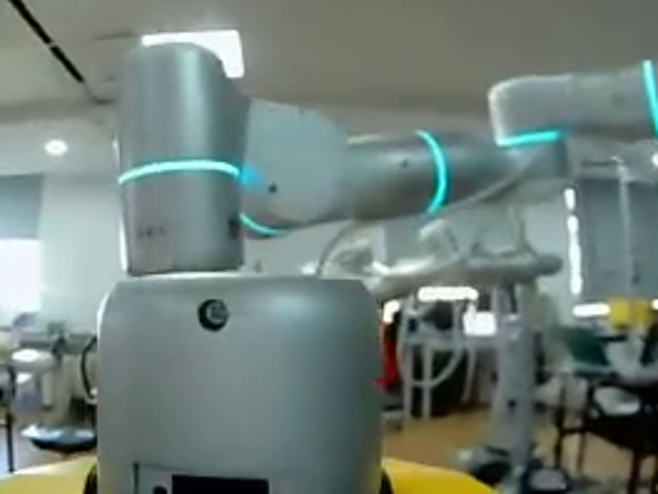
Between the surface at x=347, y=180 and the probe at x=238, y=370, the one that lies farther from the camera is the surface at x=347, y=180.
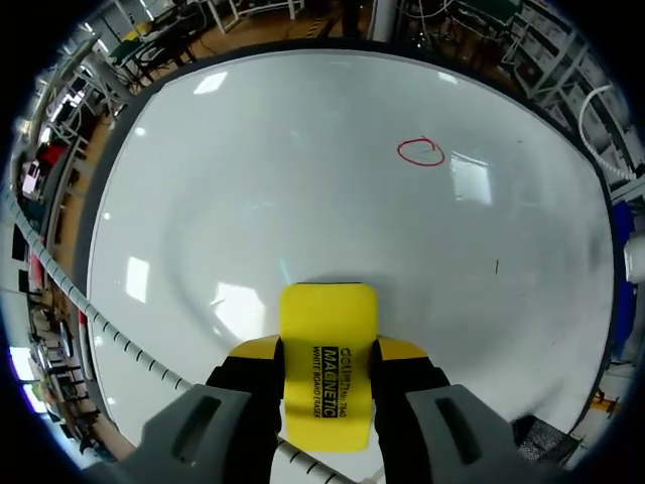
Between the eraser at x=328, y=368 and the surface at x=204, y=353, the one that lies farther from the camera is the surface at x=204, y=353.
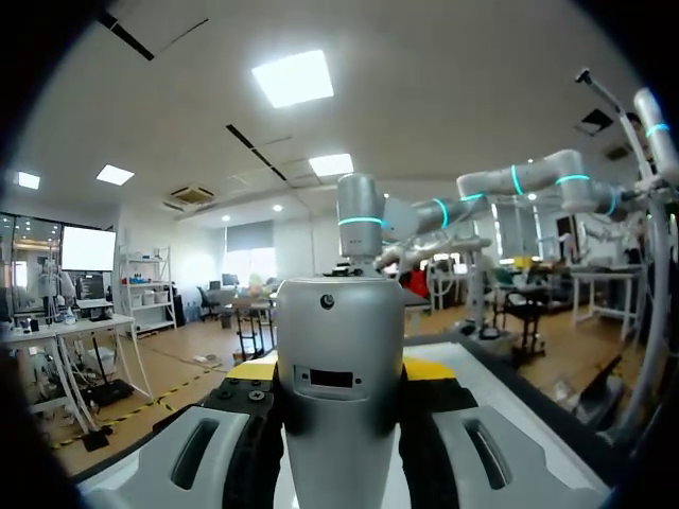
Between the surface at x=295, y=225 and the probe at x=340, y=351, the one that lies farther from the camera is the surface at x=295, y=225.
